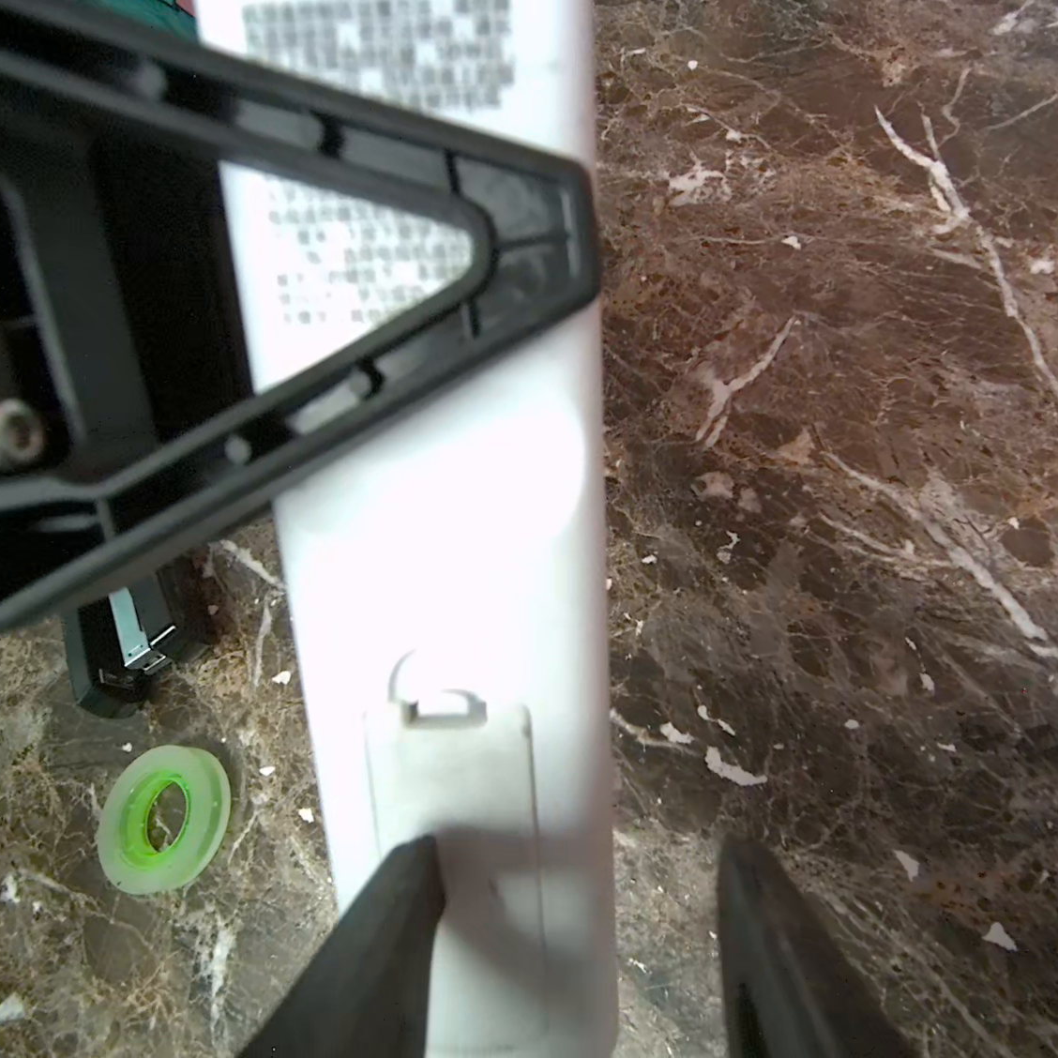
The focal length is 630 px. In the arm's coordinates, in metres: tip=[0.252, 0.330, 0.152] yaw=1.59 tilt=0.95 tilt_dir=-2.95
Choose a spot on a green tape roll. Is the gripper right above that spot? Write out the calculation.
Green tape roll: at (162, 816)
Spot straight below the gripper: (564, 876)
Offset right in the image ≈ -0.207 m
Offset up in the image ≈ 0.017 m
Image right, in the arm's axes = (cos(yaw), sin(yaw)) = (cos(1.59), sin(1.59)) = (-0.019, 1.000)
Image up, in the arm's axes = (-sin(yaw), cos(yaw)) = (-1.000, -0.019)
Move = offset right × image right + offset up × image up = -0.207 × (-0.019, 1.000) + 0.017 × (-1.000, -0.019) = (-0.013, -0.207) m
Goal = tip + move = (0.252, 0.330) + (-0.013, -0.207) = (0.239, 0.123) m
Distance to move = √((-0.013)² + (-0.207)²) = 0.207 m
Lined up (within 0.02 m)? 0.207 ≥ 0.02, so no
